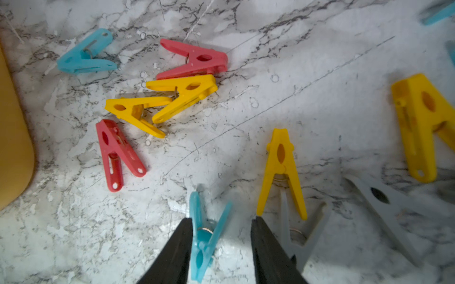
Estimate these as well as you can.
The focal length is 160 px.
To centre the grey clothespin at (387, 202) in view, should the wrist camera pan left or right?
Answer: Right
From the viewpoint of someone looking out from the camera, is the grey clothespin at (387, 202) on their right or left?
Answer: Right
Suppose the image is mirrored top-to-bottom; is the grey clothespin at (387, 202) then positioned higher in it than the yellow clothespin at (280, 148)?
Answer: Yes
